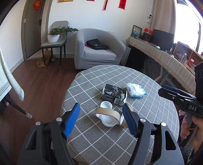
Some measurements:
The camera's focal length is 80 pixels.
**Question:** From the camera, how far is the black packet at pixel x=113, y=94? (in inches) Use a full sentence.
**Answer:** The black packet at pixel x=113, y=94 is at a depth of 8.7 in.

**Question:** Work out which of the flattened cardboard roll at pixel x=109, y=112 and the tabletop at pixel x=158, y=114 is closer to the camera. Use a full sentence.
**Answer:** Between the flattened cardboard roll at pixel x=109, y=112 and the tabletop at pixel x=158, y=114, the one more in the foreground is the flattened cardboard roll.

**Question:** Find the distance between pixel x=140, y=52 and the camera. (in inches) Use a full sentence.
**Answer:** The camera sees pixel x=140, y=52 at a depth of 54.2 in.

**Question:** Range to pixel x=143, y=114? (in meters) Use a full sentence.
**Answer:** In camera coordinates, pixel x=143, y=114 has a depth of 0.203 m.

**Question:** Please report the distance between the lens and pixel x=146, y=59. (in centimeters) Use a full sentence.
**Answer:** Seen from the camera, pixel x=146, y=59 lies at a depth of 148.1 cm.

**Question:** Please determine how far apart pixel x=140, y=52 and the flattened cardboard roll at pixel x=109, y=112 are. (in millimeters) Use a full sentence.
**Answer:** Pixel x=140, y=52 and the flattened cardboard roll at pixel x=109, y=112 are 1636 mm apart.

